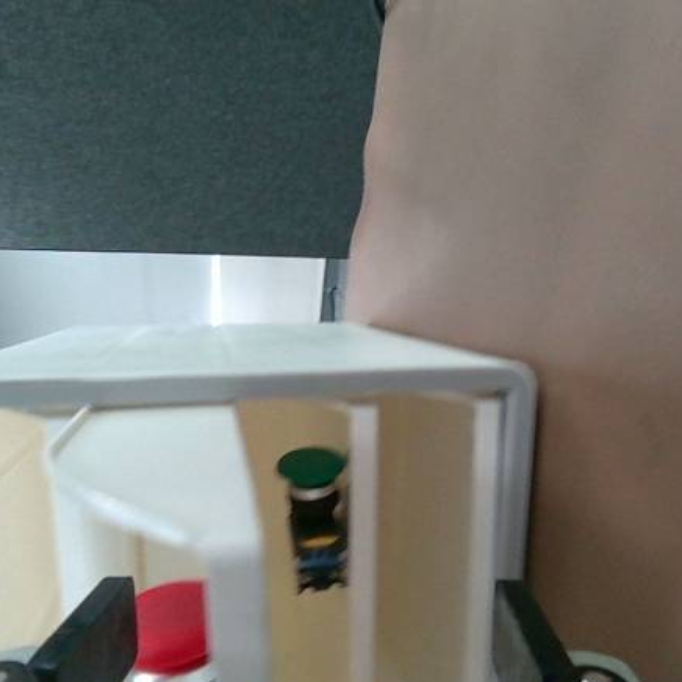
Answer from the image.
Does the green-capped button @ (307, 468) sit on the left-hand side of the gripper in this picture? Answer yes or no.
yes

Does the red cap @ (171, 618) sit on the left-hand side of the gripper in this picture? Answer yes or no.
yes

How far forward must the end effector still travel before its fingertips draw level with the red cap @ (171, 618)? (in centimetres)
1.7 centimetres

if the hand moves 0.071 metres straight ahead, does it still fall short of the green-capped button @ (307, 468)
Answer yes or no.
yes

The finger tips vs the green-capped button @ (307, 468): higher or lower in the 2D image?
lower

